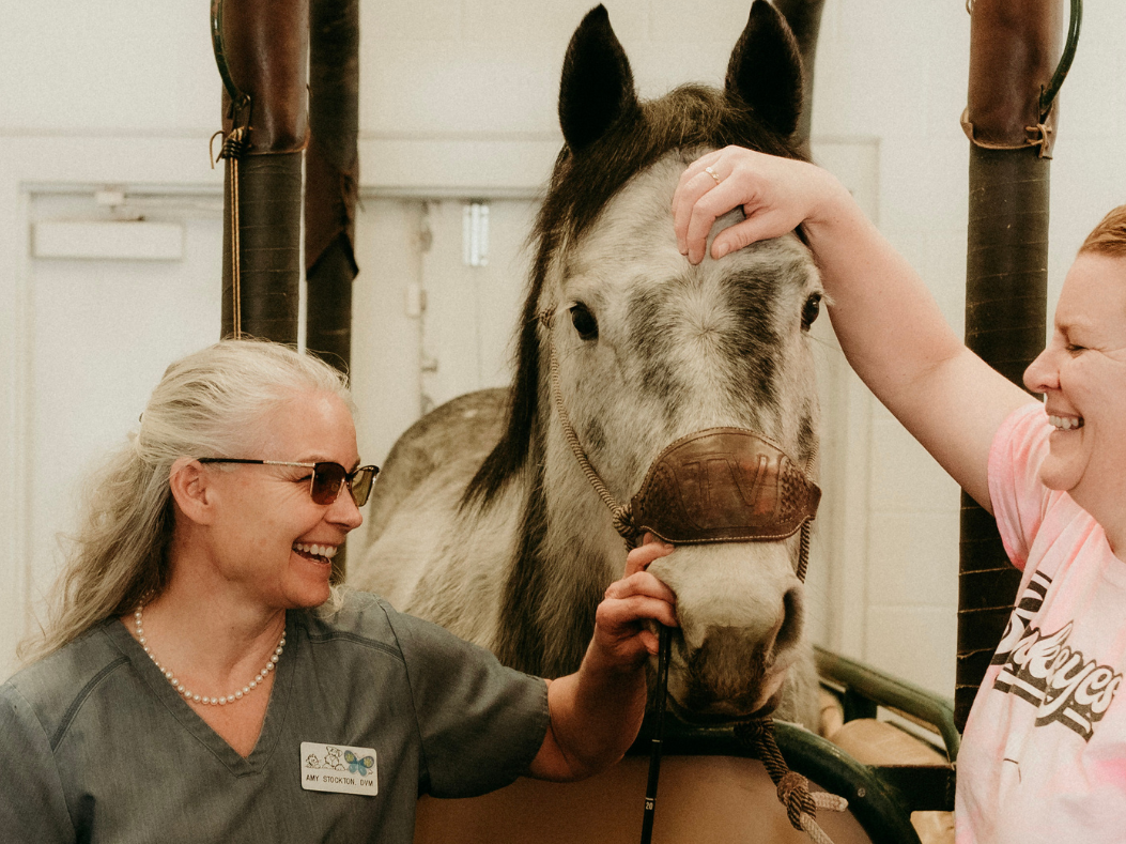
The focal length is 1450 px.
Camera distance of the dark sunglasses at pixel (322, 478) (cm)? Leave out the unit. 116.7
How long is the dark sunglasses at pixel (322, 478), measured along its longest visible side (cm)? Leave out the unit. 14.5
